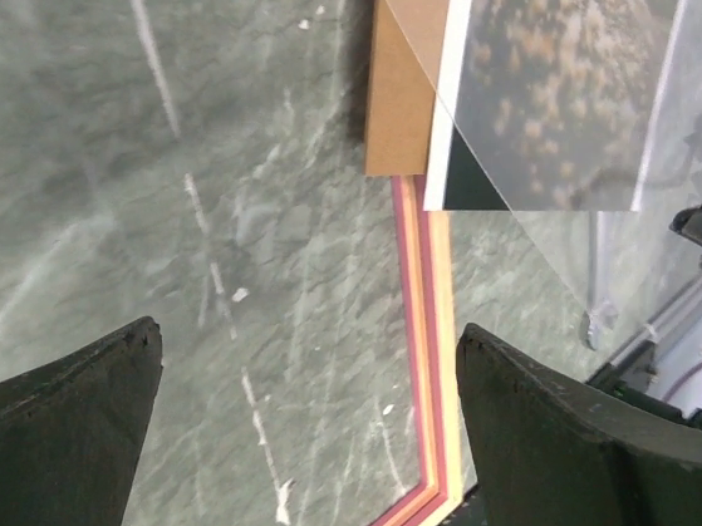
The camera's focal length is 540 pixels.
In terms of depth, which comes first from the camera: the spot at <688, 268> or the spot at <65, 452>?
The spot at <65, 452>

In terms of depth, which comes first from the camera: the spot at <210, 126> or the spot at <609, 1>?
The spot at <210, 126>

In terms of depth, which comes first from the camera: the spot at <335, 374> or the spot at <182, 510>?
The spot at <182, 510>

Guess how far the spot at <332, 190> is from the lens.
10.5 inches

